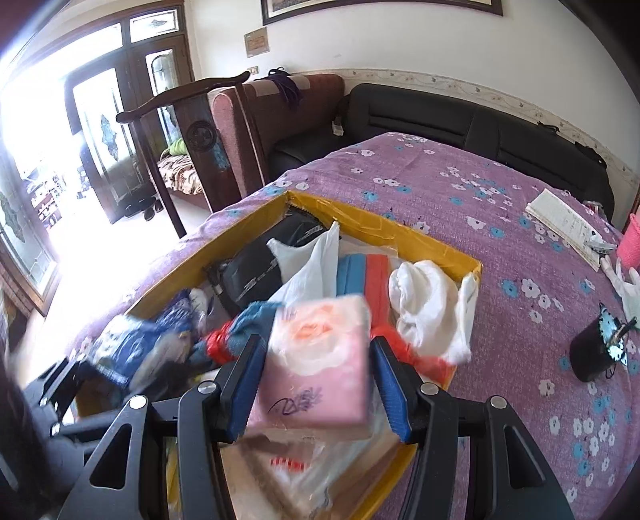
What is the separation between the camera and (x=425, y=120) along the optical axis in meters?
1.12

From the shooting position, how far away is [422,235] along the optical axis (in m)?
0.21

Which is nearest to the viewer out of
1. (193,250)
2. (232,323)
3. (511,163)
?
(232,323)

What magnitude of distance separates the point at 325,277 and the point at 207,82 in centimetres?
76.9

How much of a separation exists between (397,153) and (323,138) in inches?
40.15

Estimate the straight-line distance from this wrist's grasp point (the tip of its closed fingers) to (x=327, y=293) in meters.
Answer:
0.06

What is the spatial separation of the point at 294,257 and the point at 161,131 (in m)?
3.12

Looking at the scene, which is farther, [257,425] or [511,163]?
[511,163]

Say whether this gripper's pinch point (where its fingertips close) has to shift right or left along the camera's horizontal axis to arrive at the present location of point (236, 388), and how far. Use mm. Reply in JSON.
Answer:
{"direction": "left", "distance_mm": 29}

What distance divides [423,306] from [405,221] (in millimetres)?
146

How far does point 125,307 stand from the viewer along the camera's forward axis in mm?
215

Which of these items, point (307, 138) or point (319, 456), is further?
point (307, 138)

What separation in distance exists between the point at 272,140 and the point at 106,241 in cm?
208.4

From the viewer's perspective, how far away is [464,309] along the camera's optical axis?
0.473 feet

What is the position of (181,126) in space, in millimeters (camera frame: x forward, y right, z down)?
(560, -408, -455)

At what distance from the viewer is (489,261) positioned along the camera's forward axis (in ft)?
0.76

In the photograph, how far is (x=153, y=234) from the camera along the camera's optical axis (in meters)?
1.75

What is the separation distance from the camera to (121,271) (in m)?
1.48

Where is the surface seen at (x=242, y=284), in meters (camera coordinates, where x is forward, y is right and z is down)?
(0.203, -0.063, 0.007)

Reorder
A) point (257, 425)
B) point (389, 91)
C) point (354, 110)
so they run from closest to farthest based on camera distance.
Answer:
point (257, 425), point (389, 91), point (354, 110)

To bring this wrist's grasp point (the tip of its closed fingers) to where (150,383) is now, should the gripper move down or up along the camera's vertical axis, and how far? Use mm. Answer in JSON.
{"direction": "down", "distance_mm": 31}

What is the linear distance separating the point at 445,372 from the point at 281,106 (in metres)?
1.42

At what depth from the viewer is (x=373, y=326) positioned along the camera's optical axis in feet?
0.57

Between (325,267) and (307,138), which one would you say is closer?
(325,267)

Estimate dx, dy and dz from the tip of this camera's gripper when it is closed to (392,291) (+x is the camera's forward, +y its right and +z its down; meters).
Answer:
(0.060, 0.060, -0.024)

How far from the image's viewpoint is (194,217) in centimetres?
177.4

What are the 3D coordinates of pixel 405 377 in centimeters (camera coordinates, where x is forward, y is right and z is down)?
(8.0, 3.2, 3.7)
